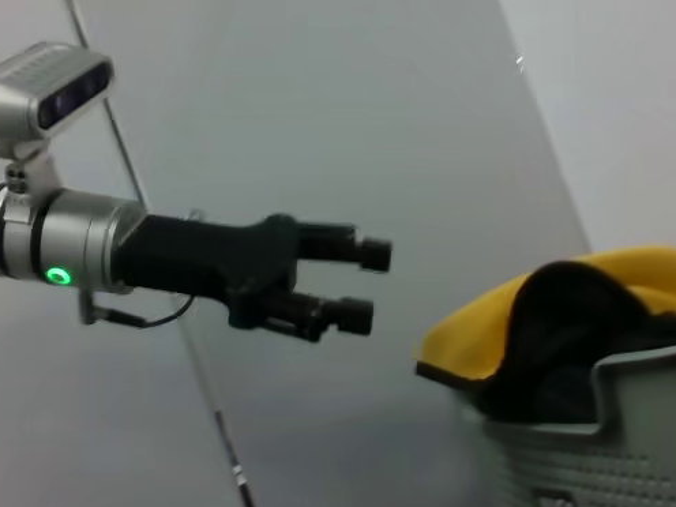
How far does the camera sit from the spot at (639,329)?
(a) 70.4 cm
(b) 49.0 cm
b
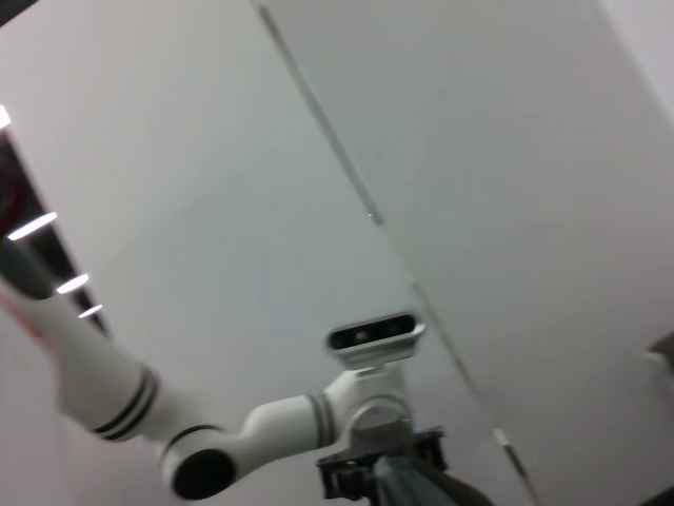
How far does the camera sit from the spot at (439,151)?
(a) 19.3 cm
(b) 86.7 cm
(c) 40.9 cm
b
